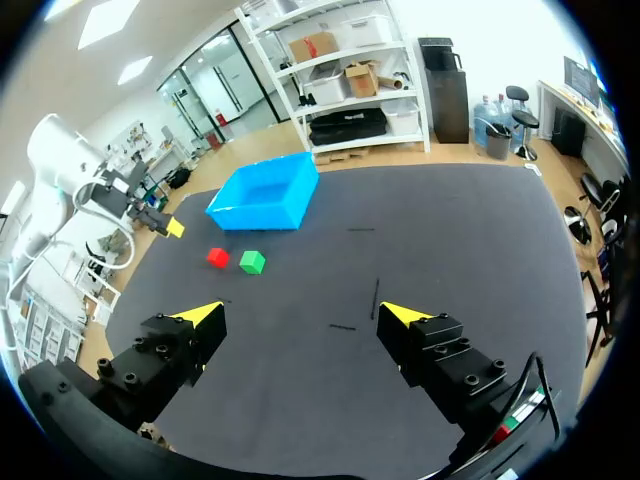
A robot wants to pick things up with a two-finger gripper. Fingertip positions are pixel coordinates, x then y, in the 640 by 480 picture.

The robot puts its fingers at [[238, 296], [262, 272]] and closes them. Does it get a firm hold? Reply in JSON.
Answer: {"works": false, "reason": "slips"}

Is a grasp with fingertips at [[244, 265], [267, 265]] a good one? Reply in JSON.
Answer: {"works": true}

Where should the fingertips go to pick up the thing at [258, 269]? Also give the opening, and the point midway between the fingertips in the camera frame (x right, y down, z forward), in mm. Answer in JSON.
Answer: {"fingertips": [[249, 282], [261, 249]], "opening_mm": 69, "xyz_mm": [-98, 58, 375]}

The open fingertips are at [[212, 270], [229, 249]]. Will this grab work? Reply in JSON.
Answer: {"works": true}

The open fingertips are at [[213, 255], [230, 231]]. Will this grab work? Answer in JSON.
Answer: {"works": false, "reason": "misses"}

